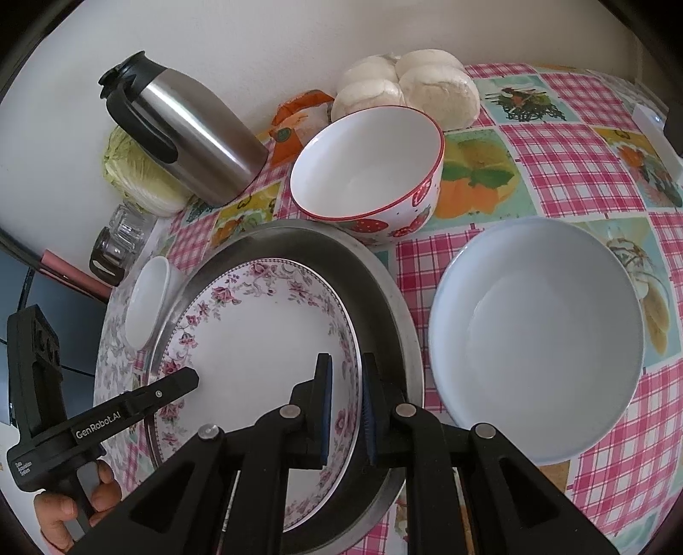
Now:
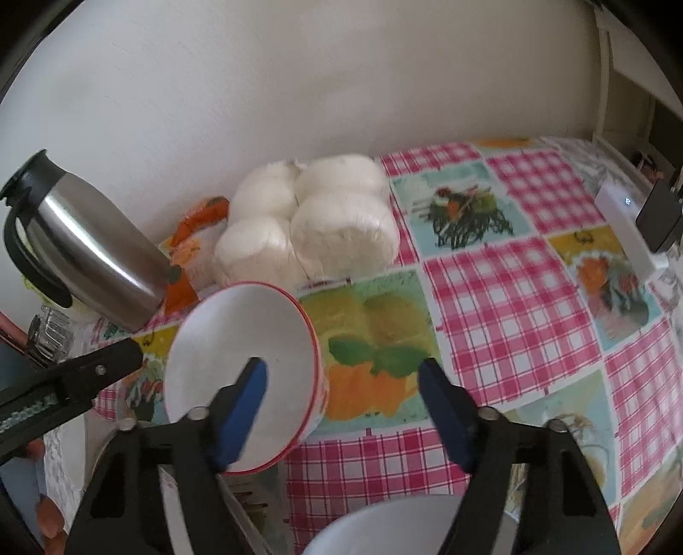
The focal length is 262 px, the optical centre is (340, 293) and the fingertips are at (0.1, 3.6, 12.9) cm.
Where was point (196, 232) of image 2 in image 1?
[298, 111]
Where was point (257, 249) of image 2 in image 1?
[376, 93]
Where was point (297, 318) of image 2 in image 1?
[426, 121]
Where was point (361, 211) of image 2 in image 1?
[453, 73]
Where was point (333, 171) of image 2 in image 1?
[427, 55]
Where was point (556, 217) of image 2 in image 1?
[598, 118]
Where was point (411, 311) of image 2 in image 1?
[495, 149]
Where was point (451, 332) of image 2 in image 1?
[527, 163]
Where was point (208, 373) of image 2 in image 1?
[328, 185]
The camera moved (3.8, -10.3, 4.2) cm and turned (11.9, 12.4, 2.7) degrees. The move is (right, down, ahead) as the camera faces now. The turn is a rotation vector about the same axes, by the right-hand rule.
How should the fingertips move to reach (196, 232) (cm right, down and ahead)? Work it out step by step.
Same point in image 1: (298, 111)
Lens distortion: too large to triangulate
Depth ≈ 26.1 cm
Right of the camera ≈ -16.5 cm
Down from the camera ≈ -6.9 cm
From the fingertips = (right, down, depth) − fingertips = (-16.5, -6.9, 26.1) − (0.1, 3.6, 12.9) = (-16.6, -10.5, 13.2) cm
Between the fingers? no
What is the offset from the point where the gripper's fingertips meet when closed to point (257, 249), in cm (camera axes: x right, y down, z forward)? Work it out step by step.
Same point in image 1: (376, 93)
Lens distortion: too large to triangulate
Depth ≈ 16.8 cm
Right of the camera ≈ -5.6 cm
Down from the camera ≈ -2.9 cm
From the fingertips = (right, down, depth) − fingertips = (-5.6, -2.9, 16.8) − (0.1, 3.6, 12.9) = (-5.7, -6.5, 3.9) cm
Between the fingers? no
